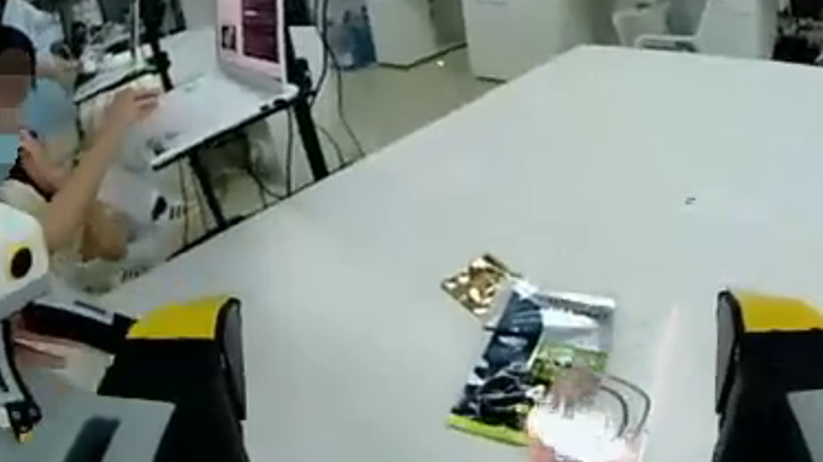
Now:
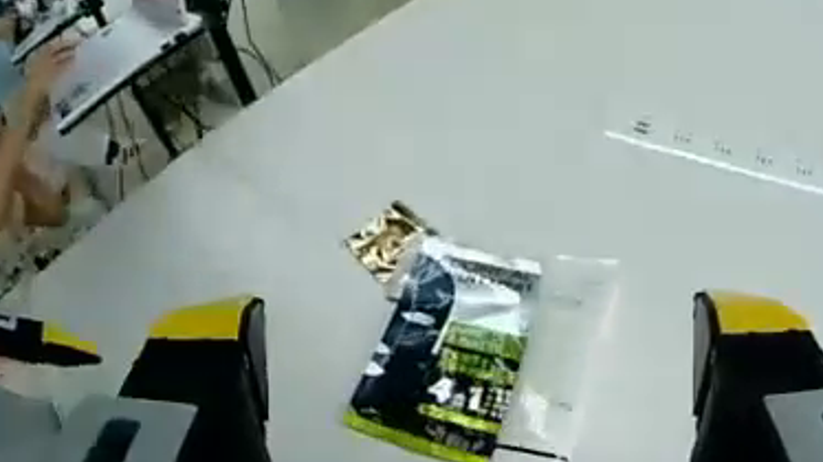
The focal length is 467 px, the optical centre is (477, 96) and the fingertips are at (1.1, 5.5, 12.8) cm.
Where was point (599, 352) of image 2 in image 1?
[665, 363]
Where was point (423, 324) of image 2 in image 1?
[517, 345]
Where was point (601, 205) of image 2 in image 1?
[661, 255]
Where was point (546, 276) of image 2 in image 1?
[619, 308]
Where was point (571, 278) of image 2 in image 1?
[640, 309]
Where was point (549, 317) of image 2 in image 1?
[623, 338]
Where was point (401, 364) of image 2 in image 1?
[499, 375]
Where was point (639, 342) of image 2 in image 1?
[697, 354]
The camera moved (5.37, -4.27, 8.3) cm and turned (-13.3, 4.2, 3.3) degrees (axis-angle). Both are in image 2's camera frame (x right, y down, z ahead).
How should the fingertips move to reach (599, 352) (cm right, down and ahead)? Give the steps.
In image 1: (665, 363)
Lens distortion: too large to triangulate
Estimated depth ≈ 26.3 cm
Right of the camera ≈ 7.9 cm
Down from the camera ≈ 16.7 cm
Offset = (right, down, depth) − fingertips = (7.9, 16.7, 26.3) − (1.1, 5.5, 12.8) = (6.8, 11.2, 13.5) cm
Between the fingers? no
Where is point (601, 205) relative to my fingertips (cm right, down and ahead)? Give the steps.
In image 1: (661, 255)
Lens distortion: too large to triangulate
Estimated depth ≈ 36.8 cm
Right of the camera ≈ 10.3 cm
Down from the camera ≈ 9.0 cm
Offset = (right, down, depth) − fingertips = (10.3, 9.0, 36.8) − (1.1, 5.5, 12.8) = (9.2, 3.5, 24.0) cm
Between the fingers? no
